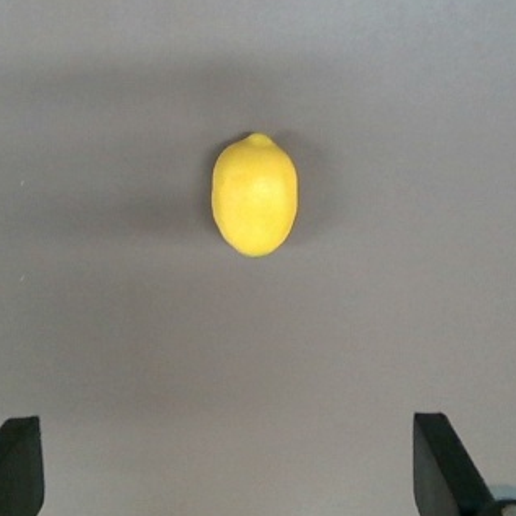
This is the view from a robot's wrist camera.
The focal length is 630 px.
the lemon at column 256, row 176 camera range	17.3 inches
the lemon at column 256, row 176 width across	2.4 inches
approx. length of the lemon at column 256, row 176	3.5 inches
